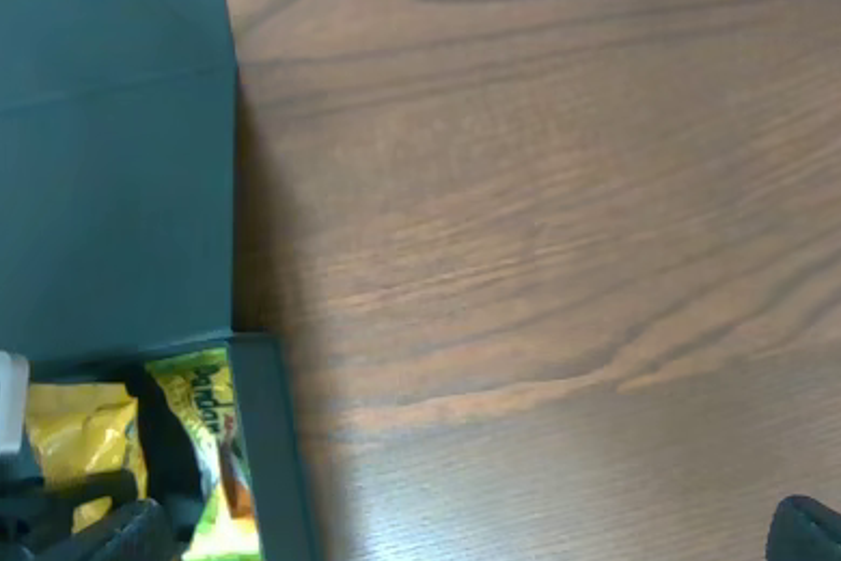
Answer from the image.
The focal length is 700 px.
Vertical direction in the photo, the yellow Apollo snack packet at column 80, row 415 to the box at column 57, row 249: up.
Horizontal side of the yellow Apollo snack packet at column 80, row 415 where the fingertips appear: right
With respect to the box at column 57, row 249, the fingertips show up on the right side of the frame.
